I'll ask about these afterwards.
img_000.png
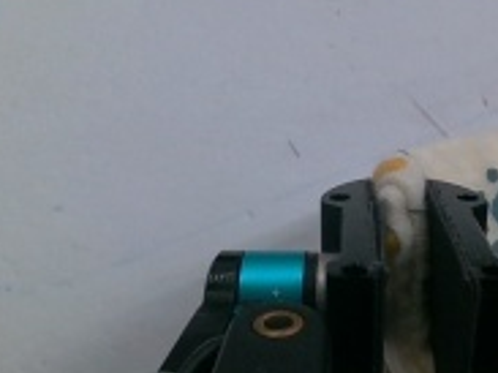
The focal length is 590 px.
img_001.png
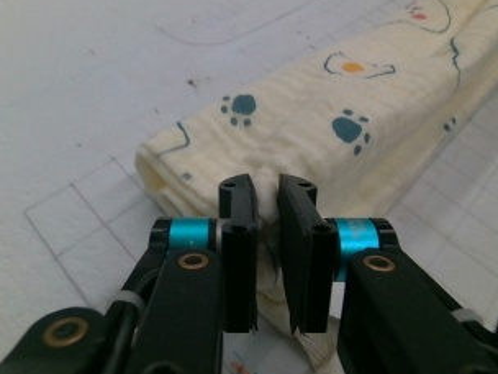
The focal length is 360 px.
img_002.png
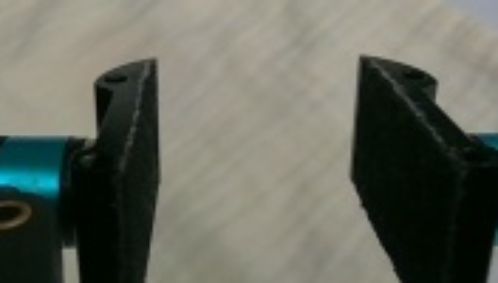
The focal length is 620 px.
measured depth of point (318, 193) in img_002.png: 19.3 cm
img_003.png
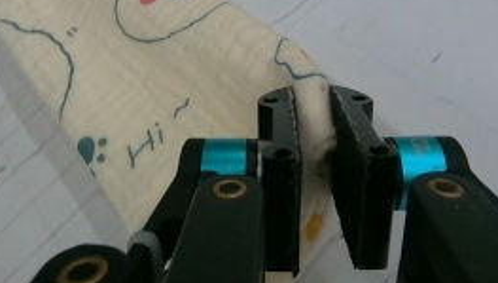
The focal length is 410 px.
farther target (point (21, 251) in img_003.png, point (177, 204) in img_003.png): Point (21, 251) in img_003.png
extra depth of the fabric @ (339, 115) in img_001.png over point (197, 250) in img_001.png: 5.7 cm
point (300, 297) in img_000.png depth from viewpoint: 8.1 cm
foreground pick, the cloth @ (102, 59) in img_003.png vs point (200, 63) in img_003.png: Point (200, 63) in img_003.png
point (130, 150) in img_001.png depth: 15.2 cm
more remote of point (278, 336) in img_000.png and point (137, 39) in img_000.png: Point (137, 39) in img_000.png
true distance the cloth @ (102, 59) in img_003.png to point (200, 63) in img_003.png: 5.9 cm
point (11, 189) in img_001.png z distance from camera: 13.2 cm
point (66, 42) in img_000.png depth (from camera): 17.5 cm
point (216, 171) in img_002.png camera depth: 19.7 cm
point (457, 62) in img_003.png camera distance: 13.9 cm
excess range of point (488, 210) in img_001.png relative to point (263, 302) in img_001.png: 6.1 cm
